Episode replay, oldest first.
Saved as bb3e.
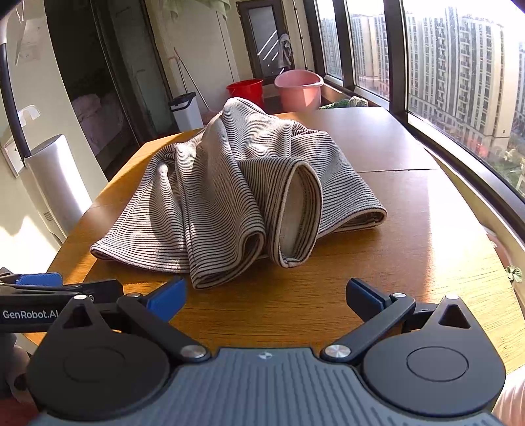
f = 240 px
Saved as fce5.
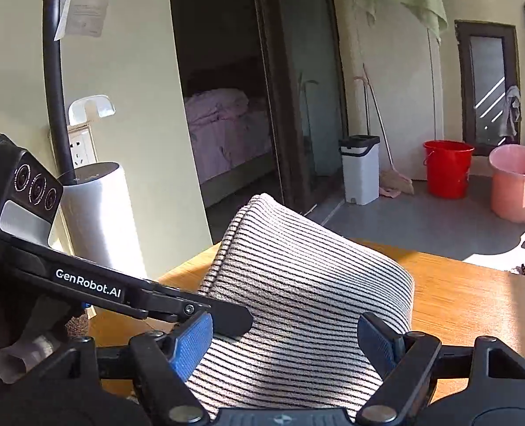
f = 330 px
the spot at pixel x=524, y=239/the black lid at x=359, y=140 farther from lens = black lid at x=359, y=140
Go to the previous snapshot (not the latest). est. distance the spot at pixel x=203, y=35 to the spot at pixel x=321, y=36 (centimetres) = 114.4
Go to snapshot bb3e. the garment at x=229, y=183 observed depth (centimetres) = 23.1
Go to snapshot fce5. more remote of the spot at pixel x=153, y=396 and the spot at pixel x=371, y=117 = spot at pixel x=371, y=117
